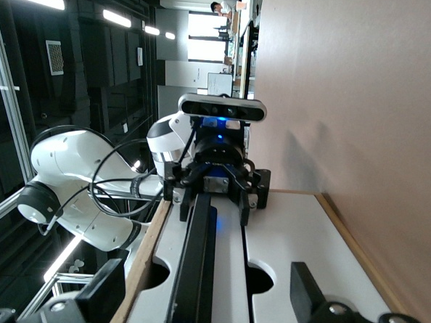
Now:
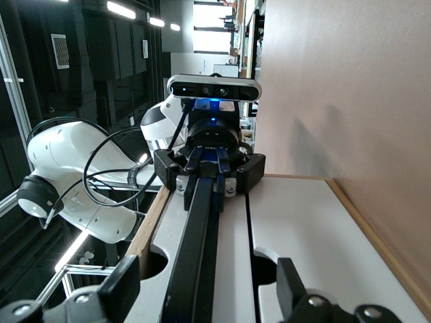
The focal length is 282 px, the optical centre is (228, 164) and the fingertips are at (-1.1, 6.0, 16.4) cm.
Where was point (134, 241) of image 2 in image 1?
[138, 253]
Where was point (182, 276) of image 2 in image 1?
[186, 286]
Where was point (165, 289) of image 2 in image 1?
[169, 297]
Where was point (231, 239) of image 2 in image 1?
[227, 251]
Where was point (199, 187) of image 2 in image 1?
[200, 202]
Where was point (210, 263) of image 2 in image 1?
[209, 274]
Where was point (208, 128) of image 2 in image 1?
[215, 145]
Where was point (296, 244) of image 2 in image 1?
[286, 256]
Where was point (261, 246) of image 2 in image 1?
[255, 258]
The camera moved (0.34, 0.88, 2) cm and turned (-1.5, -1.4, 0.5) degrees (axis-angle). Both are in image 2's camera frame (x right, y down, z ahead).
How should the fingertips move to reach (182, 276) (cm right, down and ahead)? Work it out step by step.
Match in image 1: (186, 286)
Lens distortion: small
With the camera's turn undone = (186, 286) rotated by (1.5, 1.4, -0.5) degrees = (194, 277)
Disparity in x = 194 - 182 = 12 px
Pixels from centre = 194 - 228 = -34 px
Depth = (focal length * move right - pixels from centre * move ahead) / disparity = (282 * 0.34 - (-34) * 2) / 12 = (95.88 - (-68)) / 12 = 163.88 / 12 = 13.7 cm
Right of the camera = (x - centre x) * depth / focal length = (182 - 228) * 13.7 / 282 = -2.2 cm
Down from the camera = (y - centre y) * depth / focal length = (276 - 164) * 13.7 / 282 = 5.4 cm
Offset = (right, down, depth) - fingertips = (-2.2, 5.4, 13.7) - (-1.1, 6.0, 16.4) = (-1.1, -0.6, -2.7) cm
Is that point where the fingertips would close? maybe
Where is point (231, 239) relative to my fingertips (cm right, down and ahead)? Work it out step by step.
Match in image 1: (227, 251)
Lens distortion: small
With the camera's turn undone = (227, 251) rotated by (1.5, 1.4, -0.5) degrees = (235, 243)
Disparity in x = 235 - 231 = 4 px, too small to triangulate
Estimated depth: about 22.7 cm
Right of the camera = (x - centre x) * depth / focal length = (231 - 228) * 22.7 / 282 = 0.2 cm
Down from the camera = (y - centre y) * depth / focal length = (239 - 164) * 22.7 / 282 = 6.0 cm
Offset = (right, down, depth) - fingertips = (0.2, 6.0, 22.7) - (-1.1, 6.0, 16.4) = (1.3, 0.0, 6.3) cm
Is that point where the fingertips would close? no
